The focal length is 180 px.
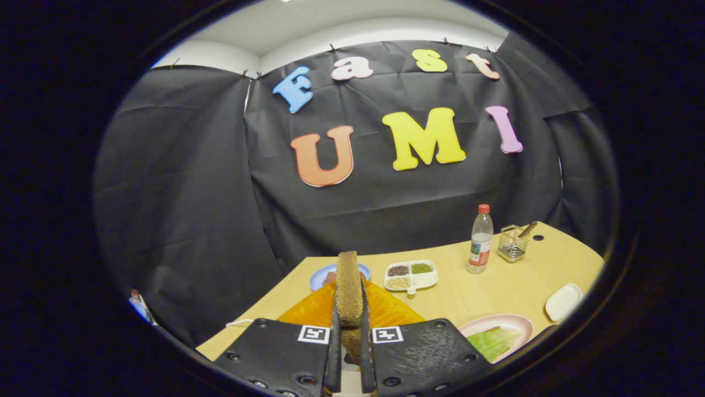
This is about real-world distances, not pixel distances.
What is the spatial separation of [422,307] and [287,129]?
103.4 cm

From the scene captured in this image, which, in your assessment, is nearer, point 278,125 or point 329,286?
point 329,286

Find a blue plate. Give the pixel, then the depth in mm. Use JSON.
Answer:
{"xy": [322, 275], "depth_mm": 570}

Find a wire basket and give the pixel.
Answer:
(511, 243)

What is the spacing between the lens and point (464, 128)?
68.8 centimetres

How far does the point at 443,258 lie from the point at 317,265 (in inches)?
19.39

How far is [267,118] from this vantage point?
2.546ft

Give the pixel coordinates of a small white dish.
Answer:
[563,301]

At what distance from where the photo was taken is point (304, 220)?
85.0 cm

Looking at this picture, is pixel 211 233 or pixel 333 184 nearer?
pixel 211 233

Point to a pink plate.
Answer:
(515, 322)

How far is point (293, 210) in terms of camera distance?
33.04 inches

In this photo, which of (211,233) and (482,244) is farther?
(211,233)

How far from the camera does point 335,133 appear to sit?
0.800m

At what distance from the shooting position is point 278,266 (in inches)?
32.91

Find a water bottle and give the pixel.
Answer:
(480, 240)

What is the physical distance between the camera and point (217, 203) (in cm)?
57.4

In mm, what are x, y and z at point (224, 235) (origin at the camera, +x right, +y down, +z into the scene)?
(-565, 166, 585)

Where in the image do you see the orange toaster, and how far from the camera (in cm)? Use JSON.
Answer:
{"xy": [386, 311], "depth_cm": 8.6}

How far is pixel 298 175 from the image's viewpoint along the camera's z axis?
84.8 cm

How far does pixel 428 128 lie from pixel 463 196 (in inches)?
15.95

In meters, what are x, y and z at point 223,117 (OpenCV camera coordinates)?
(-0.667, -0.478, 0.581)

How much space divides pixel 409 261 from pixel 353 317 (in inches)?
23.23
